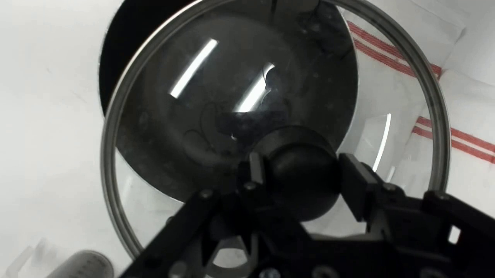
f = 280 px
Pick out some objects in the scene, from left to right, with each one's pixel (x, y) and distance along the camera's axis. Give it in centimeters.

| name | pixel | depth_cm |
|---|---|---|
| white red striped towel | [391, 100] | 38.1 |
| white red striped towel | [470, 103] | 38.8 |

